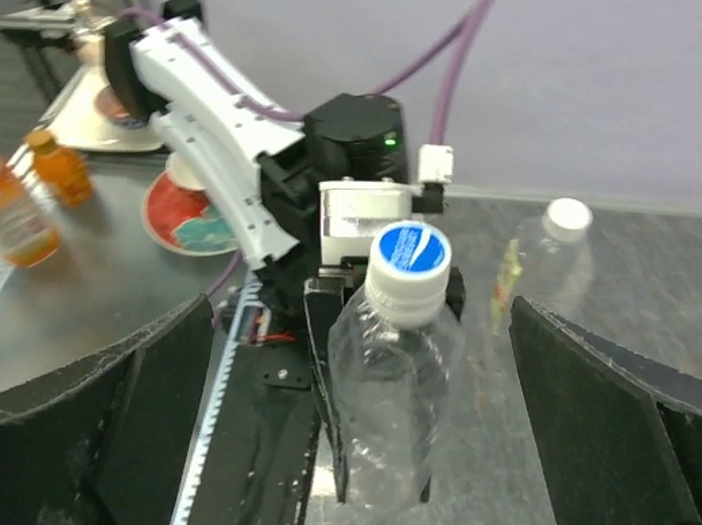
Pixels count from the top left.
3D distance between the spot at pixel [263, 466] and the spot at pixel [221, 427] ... 69 millimetres
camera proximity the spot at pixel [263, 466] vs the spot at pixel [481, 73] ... the spot at pixel [263, 466]
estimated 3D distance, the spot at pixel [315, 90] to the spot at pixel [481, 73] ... 245 millimetres
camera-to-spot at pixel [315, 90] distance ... 787 millimetres
